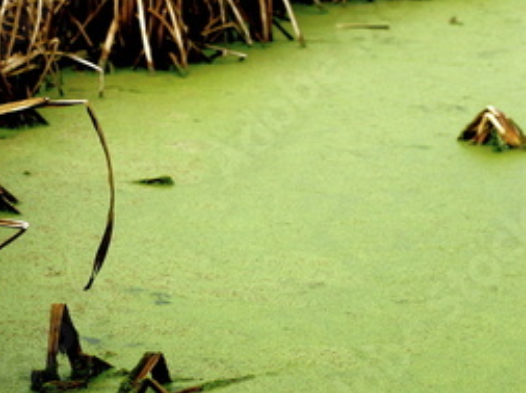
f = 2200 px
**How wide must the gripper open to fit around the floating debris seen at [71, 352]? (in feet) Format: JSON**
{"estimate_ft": 0.5}

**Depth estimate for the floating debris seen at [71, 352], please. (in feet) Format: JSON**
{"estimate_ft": 13.5}

